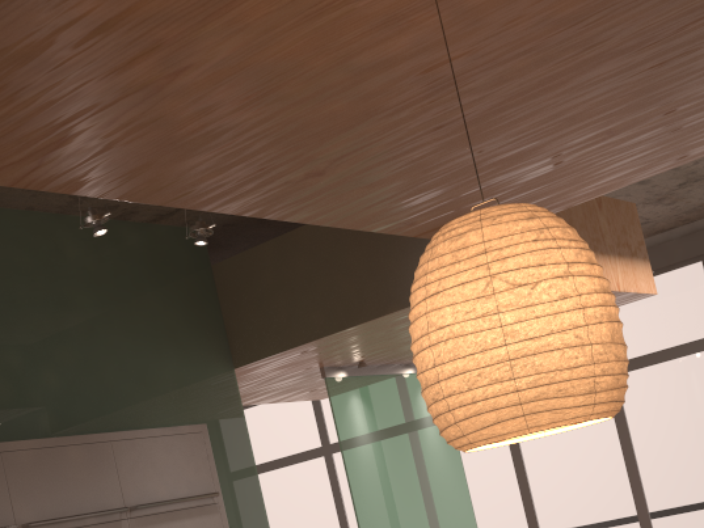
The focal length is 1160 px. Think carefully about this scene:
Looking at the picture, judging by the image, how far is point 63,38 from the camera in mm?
2534

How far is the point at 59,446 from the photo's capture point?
4606 millimetres

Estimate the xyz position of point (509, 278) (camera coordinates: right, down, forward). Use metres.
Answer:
(0.29, 0.03, 2.12)

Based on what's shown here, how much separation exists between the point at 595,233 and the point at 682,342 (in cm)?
309

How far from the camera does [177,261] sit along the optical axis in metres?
6.10

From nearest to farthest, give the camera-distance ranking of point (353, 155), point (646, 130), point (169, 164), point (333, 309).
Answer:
point (169, 164), point (353, 155), point (646, 130), point (333, 309)

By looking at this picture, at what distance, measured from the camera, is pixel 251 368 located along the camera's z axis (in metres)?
6.29

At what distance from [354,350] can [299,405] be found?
202 inches

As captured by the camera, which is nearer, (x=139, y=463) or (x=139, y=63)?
(x=139, y=63)

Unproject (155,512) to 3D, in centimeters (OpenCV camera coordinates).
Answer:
(-85, 106, 488)

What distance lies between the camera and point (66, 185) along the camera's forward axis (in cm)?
338

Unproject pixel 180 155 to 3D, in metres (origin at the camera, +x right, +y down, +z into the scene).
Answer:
(-0.48, -0.30, 3.36)

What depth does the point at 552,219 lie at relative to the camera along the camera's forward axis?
2229 millimetres

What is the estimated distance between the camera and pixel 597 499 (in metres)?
9.59

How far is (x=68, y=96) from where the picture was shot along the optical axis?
9.23 feet

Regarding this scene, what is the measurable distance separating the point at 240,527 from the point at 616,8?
3.60 m

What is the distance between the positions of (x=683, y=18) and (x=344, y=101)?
36.8 inches

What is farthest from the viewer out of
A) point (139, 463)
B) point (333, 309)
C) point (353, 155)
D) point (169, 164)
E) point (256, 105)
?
point (333, 309)

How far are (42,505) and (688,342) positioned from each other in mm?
6170

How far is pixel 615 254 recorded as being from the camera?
6696mm

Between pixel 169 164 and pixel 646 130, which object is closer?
pixel 169 164

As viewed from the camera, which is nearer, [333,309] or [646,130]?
[646,130]

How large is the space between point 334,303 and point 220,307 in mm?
761
